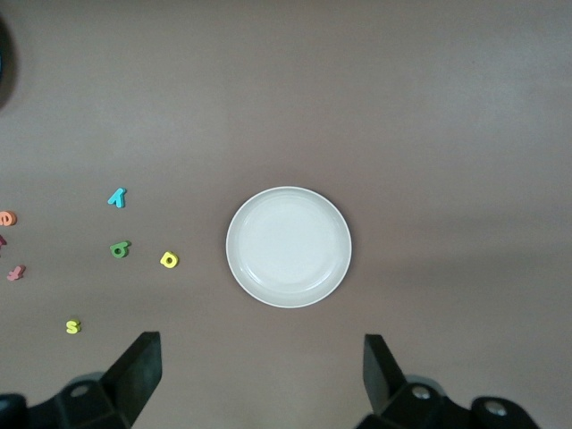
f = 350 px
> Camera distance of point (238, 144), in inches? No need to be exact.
roughly 22 inches
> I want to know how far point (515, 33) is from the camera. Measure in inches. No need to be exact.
roughly 20 inches
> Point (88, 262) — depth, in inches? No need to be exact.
roughly 23 inches
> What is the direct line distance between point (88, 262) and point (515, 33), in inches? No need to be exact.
roughly 30 inches
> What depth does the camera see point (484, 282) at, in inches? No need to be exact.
roughly 22 inches
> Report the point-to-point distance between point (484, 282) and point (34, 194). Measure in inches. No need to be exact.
roughly 30 inches
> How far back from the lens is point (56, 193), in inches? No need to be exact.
roughly 23 inches
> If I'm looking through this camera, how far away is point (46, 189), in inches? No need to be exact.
roughly 23 inches
